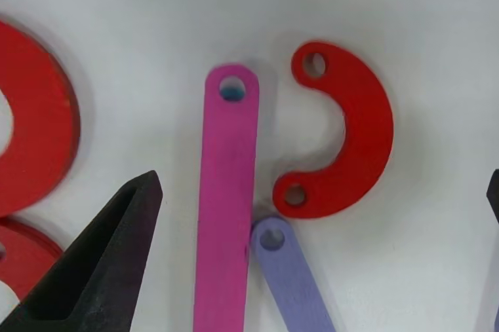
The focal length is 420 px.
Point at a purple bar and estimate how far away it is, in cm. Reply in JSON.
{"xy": [303, 310], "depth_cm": 17.4}
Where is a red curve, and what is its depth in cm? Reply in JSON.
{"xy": [349, 133], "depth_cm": 16.5}
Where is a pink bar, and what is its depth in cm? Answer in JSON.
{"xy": [225, 231], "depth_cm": 15.9}
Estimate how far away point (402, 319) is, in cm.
18.8
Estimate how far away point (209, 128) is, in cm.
15.3
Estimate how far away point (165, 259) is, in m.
0.169
